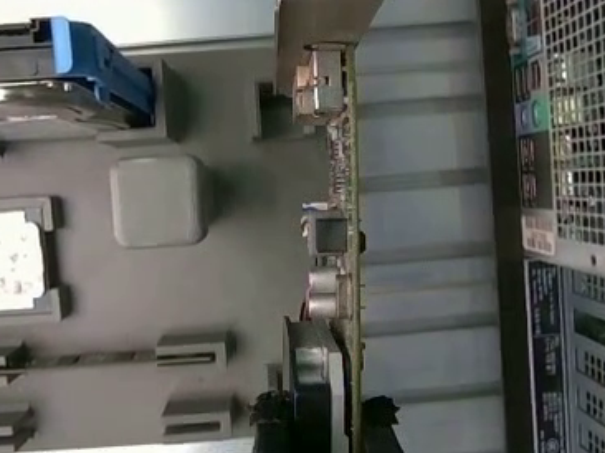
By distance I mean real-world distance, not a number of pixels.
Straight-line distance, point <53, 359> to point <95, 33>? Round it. 21 cm
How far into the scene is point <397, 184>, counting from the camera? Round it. 35 cm
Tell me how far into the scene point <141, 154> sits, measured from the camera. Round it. 34 cm
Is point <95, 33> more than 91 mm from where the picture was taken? yes
